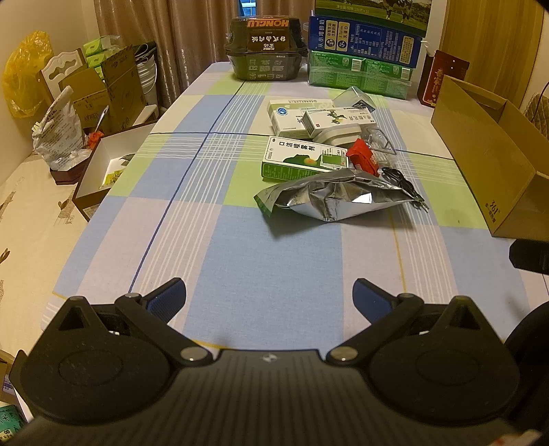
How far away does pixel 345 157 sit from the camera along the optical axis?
335 mm

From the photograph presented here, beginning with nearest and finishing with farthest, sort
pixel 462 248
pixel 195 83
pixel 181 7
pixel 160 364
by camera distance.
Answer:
pixel 160 364, pixel 462 248, pixel 195 83, pixel 181 7

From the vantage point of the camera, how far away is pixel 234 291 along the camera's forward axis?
0.25 m

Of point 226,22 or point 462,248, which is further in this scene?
point 226,22

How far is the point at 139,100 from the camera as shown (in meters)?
1.20

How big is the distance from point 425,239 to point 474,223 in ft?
0.38

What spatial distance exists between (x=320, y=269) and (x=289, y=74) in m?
0.54

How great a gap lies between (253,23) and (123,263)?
0.56 meters

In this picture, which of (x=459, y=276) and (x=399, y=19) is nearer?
(x=459, y=276)

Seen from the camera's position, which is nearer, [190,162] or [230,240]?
[230,240]

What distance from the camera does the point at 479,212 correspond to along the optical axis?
1.028 ft

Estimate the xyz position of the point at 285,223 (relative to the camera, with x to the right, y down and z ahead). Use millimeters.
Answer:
(19, 5, 303)

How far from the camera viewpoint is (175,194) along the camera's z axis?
0.34 metres

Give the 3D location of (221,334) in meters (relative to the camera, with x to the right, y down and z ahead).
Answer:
(-0.045, 0.108, 0.218)

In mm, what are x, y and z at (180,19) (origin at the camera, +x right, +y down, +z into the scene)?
(-550, -1228, 1146)

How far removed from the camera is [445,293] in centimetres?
23.4

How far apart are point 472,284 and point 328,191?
222 mm

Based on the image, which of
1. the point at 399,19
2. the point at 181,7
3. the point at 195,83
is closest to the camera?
the point at 399,19

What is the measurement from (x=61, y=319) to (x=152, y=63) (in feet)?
5.37

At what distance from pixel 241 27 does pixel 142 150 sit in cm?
37.0

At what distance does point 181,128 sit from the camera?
17.88 inches

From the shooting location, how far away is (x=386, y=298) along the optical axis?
100 millimetres

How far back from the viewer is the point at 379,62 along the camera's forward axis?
499 mm
